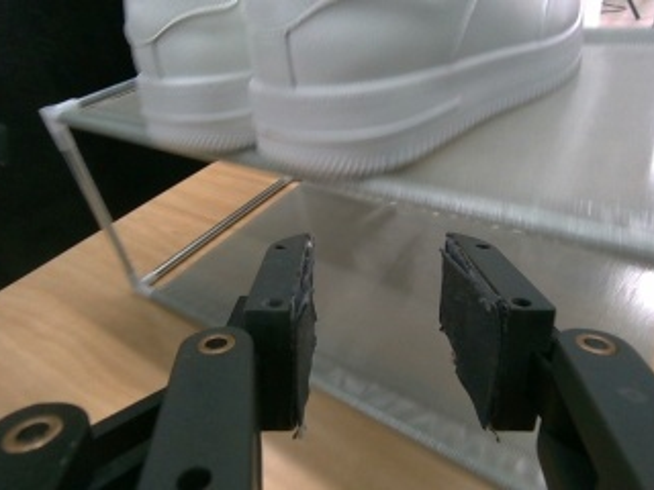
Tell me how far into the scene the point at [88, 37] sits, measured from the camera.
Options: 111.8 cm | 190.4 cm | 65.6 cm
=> 111.8 cm
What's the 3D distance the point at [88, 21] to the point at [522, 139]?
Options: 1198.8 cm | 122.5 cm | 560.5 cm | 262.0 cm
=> 122.5 cm
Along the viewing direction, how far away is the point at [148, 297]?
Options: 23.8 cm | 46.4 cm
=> 46.4 cm
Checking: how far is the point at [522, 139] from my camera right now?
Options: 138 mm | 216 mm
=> 216 mm
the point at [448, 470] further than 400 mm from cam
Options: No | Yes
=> No
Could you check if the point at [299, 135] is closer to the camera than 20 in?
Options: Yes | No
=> Yes
